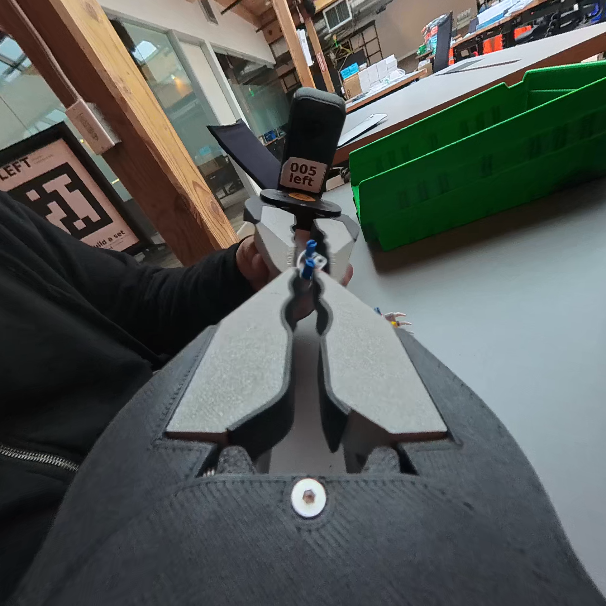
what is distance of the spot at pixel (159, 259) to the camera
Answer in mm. 3446 mm
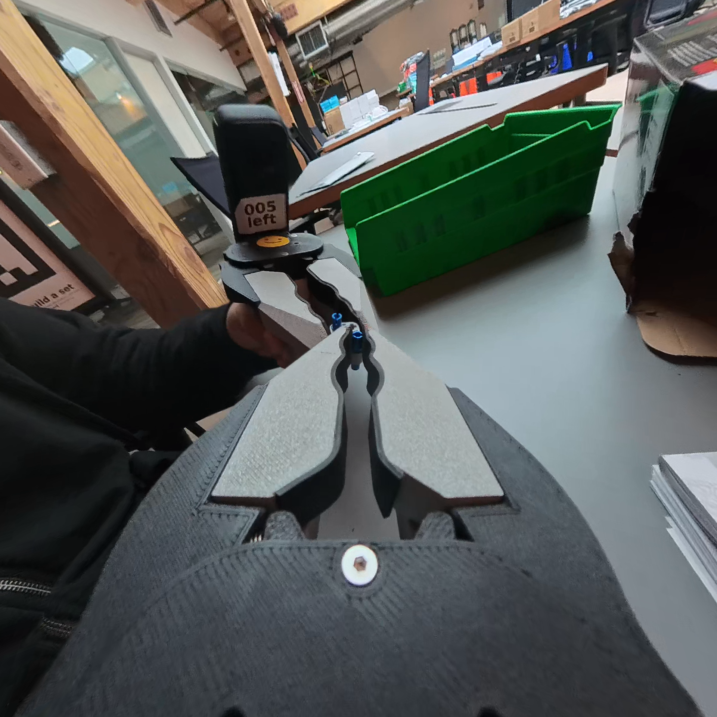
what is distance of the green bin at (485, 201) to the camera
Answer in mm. 330 mm
